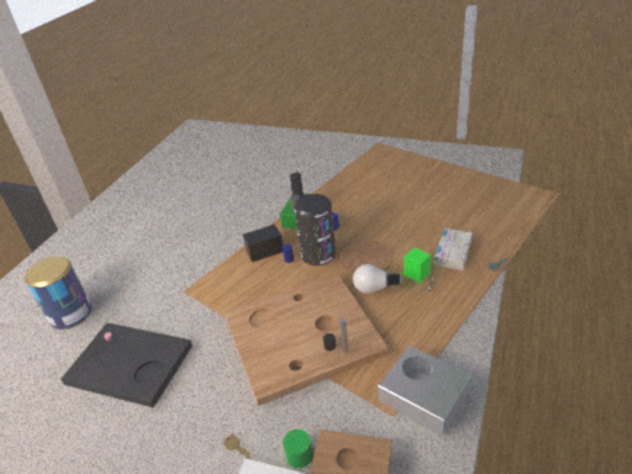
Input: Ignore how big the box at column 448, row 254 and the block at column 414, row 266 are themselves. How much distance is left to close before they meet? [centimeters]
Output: about 2.4 cm
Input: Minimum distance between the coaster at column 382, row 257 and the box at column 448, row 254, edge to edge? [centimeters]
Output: about 7.5 cm
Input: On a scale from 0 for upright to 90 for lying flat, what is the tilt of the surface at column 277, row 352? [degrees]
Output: about 90 deg
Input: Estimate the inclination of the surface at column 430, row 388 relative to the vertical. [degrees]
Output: about 90 deg
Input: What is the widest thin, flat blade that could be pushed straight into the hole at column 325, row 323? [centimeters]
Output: about 3.5 cm
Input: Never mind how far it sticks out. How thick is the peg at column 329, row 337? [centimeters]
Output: about 1.9 cm
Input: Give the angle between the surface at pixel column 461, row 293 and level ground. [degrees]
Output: about 0 deg
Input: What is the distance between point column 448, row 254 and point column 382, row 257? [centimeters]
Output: about 11.9 cm
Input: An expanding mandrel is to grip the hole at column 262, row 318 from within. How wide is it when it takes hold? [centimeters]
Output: about 4.6 cm
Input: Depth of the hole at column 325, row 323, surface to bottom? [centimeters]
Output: about 1.4 cm
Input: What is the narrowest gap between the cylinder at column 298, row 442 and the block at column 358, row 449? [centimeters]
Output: about 0.8 cm
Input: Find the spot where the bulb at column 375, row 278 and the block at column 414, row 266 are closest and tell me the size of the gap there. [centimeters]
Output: about 2.4 cm
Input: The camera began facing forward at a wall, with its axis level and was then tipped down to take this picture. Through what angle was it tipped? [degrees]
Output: about 38 deg
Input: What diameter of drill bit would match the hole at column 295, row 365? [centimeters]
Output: about 2.1 cm
